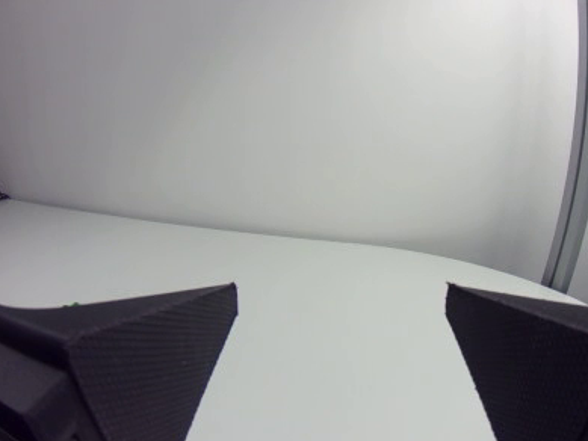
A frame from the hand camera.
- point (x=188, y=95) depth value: 74.2cm
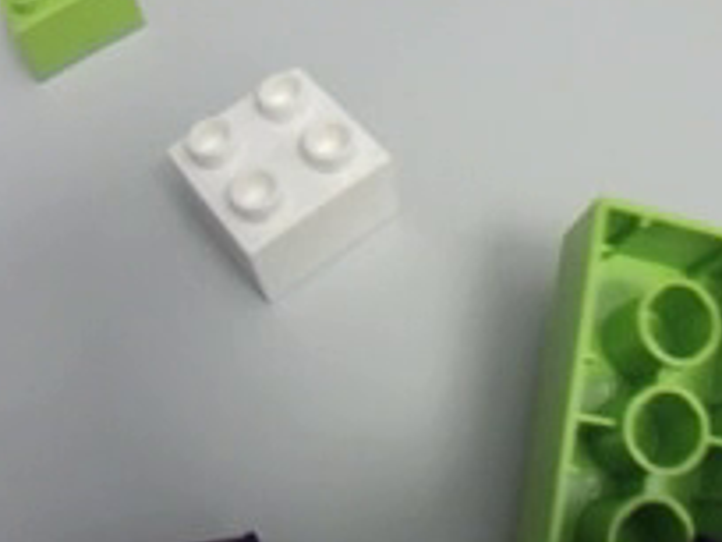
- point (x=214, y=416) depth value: 14.4cm
